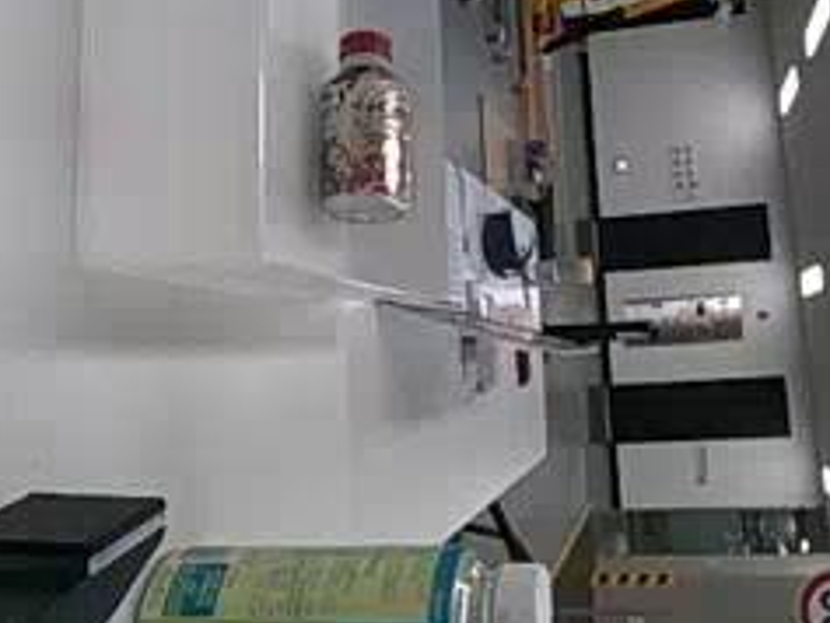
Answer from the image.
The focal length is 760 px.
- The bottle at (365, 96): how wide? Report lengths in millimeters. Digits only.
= 63
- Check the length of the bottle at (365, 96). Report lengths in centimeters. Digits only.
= 13.4
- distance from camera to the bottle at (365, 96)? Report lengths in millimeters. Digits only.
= 517
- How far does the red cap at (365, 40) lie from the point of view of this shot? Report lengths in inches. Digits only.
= 21.2
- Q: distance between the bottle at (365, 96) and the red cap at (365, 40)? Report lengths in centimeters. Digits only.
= 4.9
